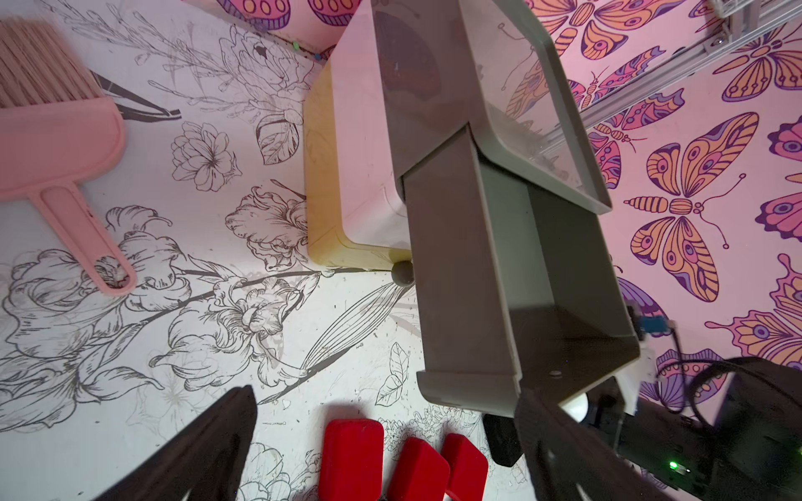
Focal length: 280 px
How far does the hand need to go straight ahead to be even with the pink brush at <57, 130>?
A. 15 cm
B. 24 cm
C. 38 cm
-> A
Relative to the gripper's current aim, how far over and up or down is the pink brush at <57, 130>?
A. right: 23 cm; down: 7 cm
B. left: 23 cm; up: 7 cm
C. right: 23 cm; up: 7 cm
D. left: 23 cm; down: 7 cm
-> B
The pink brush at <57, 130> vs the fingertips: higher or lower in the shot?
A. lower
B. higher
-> B
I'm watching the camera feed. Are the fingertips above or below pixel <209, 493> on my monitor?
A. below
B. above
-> B
